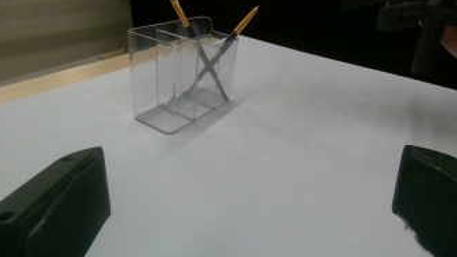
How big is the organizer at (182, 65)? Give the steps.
True span: about 12.3 cm
Opposite edges: (181, 23), (189, 123)
Span in the image = sqrt((189 - 181)^2 + (123 - 23)^2) = 100 px
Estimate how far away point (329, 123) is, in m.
0.383
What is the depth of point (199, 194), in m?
0.253
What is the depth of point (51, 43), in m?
1.469
